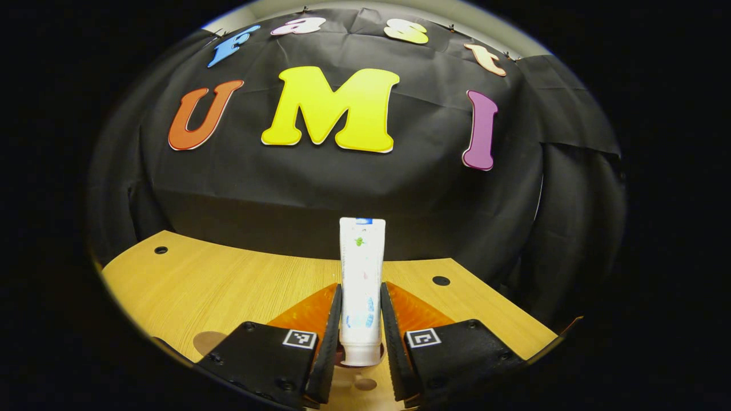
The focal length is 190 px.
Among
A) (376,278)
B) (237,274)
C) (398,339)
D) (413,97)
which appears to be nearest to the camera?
(398,339)

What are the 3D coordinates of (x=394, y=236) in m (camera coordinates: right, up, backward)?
(0.095, -0.084, -0.506)

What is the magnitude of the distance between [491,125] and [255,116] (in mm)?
735

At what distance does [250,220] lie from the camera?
1.382 feet

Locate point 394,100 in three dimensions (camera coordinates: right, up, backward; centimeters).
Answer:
(9.0, 34.0, -40.8)

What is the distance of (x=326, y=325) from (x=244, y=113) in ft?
1.805

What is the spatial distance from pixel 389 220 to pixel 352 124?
303 mm

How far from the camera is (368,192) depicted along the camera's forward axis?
0.456 m

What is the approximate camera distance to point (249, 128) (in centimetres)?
37.0

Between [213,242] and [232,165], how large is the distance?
27.0 centimetres

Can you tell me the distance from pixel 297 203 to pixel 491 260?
2.119 ft

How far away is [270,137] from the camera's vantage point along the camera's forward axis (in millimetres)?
387

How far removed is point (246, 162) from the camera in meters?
0.388

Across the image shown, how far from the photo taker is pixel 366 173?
0.446 meters

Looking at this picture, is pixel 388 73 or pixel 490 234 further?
pixel 490 234

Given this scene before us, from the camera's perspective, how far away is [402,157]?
1.472 ft

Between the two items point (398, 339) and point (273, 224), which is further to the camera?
point (273, 224)

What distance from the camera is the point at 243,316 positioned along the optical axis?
0.682ft

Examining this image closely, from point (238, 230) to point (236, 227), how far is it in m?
0.010

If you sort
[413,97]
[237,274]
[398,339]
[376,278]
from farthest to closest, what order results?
[413,97] > [237,274] > [376,278] > [398,339]

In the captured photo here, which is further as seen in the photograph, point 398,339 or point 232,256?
point 232,256

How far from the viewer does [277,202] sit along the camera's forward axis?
425mm

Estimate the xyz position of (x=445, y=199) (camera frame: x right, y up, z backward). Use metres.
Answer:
(0.243, 0.034, -0.489)
